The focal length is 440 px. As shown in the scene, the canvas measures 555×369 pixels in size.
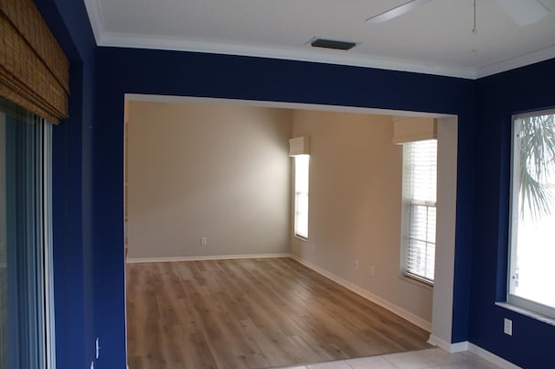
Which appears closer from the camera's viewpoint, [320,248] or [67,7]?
[67,7]

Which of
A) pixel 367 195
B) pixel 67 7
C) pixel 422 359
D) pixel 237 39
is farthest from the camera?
pixel 367 195

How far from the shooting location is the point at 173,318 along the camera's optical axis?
180 inches

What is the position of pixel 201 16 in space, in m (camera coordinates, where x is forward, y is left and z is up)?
(2.58, 0.45, 0.99)

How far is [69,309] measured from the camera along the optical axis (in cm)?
226

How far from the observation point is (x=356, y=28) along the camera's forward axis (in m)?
2.77

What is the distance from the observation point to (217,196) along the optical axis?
7.56 metres

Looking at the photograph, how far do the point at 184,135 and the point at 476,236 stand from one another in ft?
16.5

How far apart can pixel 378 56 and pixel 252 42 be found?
3.30 ft

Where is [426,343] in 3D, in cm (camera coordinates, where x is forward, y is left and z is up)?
(396, -135, -144)

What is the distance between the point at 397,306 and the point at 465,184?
5.59 feet

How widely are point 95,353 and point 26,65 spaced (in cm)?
203

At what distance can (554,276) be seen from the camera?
3.19m

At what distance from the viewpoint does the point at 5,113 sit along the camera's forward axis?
1674 mm

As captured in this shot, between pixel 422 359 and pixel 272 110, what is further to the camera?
pixel 272 110

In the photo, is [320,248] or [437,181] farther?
[320,248]

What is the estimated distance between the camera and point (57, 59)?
1.96 m

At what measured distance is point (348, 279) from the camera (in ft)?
19.1

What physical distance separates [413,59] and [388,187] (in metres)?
1.85

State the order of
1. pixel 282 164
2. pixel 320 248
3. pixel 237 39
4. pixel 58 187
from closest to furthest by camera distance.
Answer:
pixel 58 187 → pixel 237 39 → pixel 320 248 → pixel 282 164

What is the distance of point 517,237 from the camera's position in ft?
11.6

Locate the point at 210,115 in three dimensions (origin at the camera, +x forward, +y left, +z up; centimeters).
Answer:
(750, 114, 117)

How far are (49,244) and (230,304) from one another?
3140 millimetres
